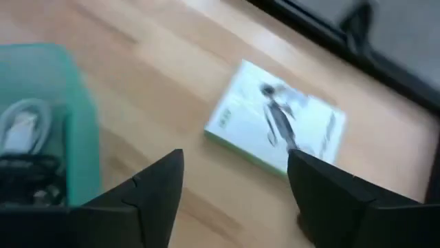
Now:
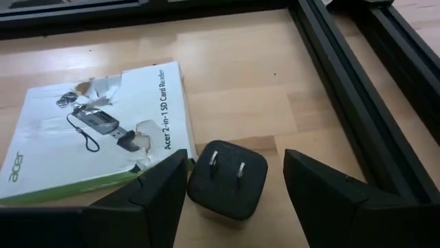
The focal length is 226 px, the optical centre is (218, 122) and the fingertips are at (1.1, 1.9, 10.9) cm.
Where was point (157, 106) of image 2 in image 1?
[319, 140]
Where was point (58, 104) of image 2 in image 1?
[261, 89]
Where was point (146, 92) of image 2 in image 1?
[317, 124]
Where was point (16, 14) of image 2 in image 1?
out of view
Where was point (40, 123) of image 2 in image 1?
[247, 96]
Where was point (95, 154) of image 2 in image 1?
[272, 147]
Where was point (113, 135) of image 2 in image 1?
[287, 141]
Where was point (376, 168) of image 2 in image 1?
out of view
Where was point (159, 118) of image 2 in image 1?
[318, 151]
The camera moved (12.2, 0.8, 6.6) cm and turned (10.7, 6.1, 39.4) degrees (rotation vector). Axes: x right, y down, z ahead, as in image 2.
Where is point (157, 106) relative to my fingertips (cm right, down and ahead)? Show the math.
Same point in image 1: (319, 140)
Lens distortion: small
Without the rotation = (319, 140) rotated by (-10.7, -6.1, -39.4) degrees = (296, 120)
Shift in x = 296 - 157 = 139 px
Pixels from centre = 296 - 218 = 78 px
Depth = (focal length * move right - pixels from centre * move ahead) / shift = (226 * 12.2 - 78 * 6.6) / 139 = (2757.2 - 514.8) / 139 = 2242.4 / 139 = 16.1 cm
Right of the camera = (x - centre x) * depth / focal length = (157 - 218) * 16.1 / 226 = -4.3 cm
Down from the camera = (y - centre y) * depth / focal length = (106 - 122) * 16.1 / 226 = -1.1 cm
From the fingertips = (right, down, depth) - fingertips = (-4.3, -1.1, 16.1) - (1.1, 1.9, 10.9) = (-5.4, -3.0, 5.2) cm
If I closed now, would that point be between the fingertips? no
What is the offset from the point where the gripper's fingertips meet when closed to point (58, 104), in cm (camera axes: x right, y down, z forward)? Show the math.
Same point in image 1: (261, 89)
Lens distortion: small
Without the rotation = (261, 89) rotated by (-10.7, -6.1, -39.4) degrees = (222, 117)
Shift in x = 222 - 58 = 164 px
Pixels from centre = 222 - 218 = 4 px
Depth = (focal length * move right - pixels from centre * move ahead) / shift = (226 * 12.2 - 4 * 6.6) / 164 = (2757.2 - 26.4) / 164 = 2730.8 / 164 = 16.7 cm
Right of the camera ~ -12.0 cm
Down from the camera ~ -1.4 cm
From the fingertips = (right, down, depth) - fingertips = (-12.0, -1.4, 16.7) - (1.1, 1.9, 10.9) = (-13.1, -3.3, 5.8) cm
If I closed now, would that point be between the fingertips? no
